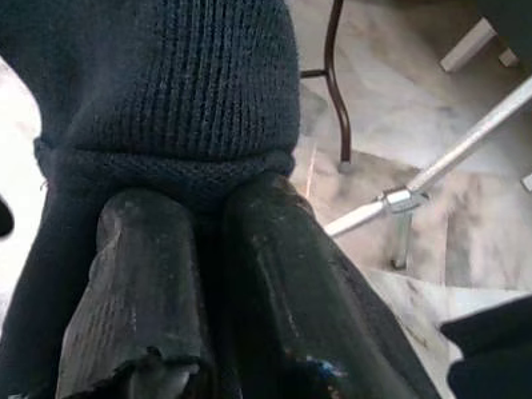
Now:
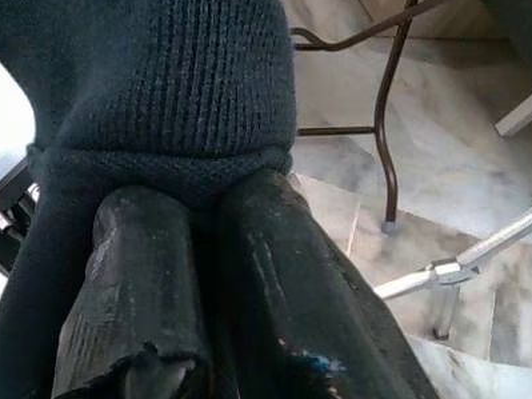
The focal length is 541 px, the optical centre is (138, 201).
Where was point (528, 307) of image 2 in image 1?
[478, 232]
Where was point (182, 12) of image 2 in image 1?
moved
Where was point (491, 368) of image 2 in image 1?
[446, 293]
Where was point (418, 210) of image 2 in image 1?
[371, 149]
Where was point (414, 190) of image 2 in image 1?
[366, 130]
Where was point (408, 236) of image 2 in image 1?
[363, 175]
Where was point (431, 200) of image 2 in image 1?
[383, 139]
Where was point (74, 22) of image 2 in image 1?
on the gripper
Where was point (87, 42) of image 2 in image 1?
on the gripper
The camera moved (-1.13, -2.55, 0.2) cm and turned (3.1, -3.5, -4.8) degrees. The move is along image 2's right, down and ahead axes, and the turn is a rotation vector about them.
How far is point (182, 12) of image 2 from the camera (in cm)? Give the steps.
Match in image 1: it moved, so can't triangulate
Depth ≈ 8.1 cm
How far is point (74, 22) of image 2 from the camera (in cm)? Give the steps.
Match in image 1: it moves with the camera, so can't triangulate
Depth ≈ 10.1 cm
